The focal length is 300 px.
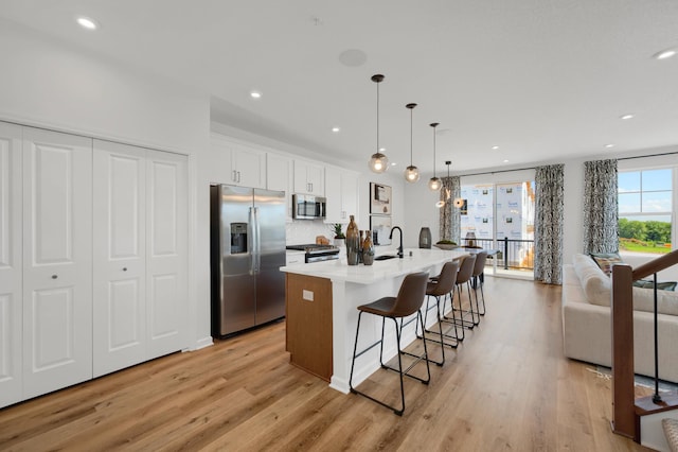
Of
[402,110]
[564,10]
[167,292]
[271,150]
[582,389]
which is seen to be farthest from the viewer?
[271,150]

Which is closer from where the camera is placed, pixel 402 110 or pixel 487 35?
pixel 487 35

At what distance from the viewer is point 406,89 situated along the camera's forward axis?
120 inches

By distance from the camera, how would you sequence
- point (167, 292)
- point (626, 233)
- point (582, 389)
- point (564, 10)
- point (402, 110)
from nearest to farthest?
point (564, 10) → point (582, 389) → point (167, 292) → point (402, 110) → point (626, 233)

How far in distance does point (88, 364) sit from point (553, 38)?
4.45 metres

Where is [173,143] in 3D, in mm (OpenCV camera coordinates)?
(-1641, -813, 2926)

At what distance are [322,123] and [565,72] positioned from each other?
8.81 ft

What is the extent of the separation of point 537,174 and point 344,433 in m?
6.76

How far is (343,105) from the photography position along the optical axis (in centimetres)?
348

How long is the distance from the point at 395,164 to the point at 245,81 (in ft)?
14.7

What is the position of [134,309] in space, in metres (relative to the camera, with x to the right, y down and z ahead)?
(-1.87, 0.76, 2.70)

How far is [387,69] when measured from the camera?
104 inches

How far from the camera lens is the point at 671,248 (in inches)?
209

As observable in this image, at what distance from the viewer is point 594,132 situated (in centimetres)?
440

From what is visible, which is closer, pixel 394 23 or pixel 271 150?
pixel 394 23

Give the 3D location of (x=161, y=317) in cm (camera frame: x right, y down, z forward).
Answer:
(-173, 89, 288)

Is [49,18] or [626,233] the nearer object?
[49,18]

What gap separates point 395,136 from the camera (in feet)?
15.2

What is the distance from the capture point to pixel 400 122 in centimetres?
402

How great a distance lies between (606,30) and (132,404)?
4.31 metres

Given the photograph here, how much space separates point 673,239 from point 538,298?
9.13ft

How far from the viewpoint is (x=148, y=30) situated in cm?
214

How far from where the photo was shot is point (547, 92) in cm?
309
